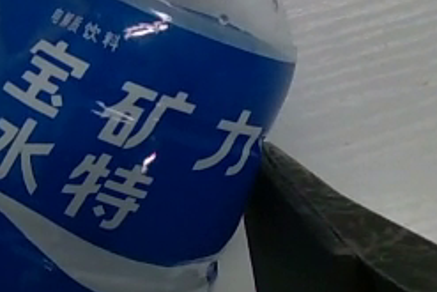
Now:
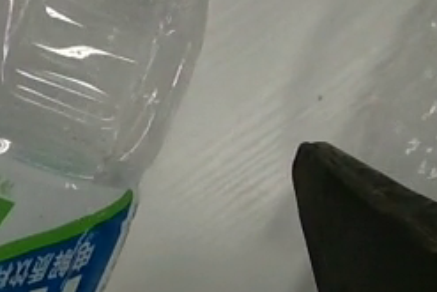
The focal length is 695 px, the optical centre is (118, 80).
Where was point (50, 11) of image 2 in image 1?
out of view
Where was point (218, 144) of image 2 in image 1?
out of view
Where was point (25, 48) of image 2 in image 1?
out of view
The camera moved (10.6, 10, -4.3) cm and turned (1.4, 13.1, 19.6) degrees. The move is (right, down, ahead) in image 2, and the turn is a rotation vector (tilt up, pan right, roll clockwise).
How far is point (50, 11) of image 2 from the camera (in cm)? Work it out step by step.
In image 1: out of view, so can't triangulate
Estimated depth ~ 18.0 cm
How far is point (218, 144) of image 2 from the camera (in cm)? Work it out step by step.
In image 1: out of view, so can't triangulate
Estimated depth ~ 24.2 cm
